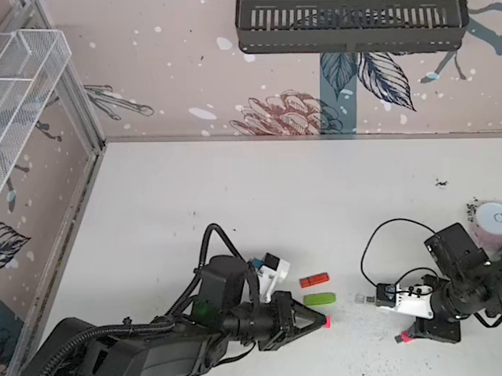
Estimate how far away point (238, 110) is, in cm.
122.8
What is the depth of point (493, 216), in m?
1.010
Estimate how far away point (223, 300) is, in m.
0.738
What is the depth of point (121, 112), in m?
1.224
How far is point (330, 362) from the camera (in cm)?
89.2
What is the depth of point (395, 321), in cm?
93.7
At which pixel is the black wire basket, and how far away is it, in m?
(359, 12), 1.077 m
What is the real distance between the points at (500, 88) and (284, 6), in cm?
53.8
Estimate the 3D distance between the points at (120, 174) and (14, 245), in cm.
29.2
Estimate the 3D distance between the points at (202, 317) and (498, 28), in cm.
81.0
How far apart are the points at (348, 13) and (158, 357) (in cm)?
76.6
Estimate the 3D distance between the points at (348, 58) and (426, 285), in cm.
53.0
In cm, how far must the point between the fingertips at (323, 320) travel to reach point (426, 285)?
17.9
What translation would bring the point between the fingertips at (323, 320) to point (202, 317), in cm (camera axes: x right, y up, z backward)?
-17.1, 3.9, 13.1
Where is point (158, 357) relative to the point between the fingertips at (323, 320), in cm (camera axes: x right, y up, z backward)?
-18.3, 3.9, 29.3
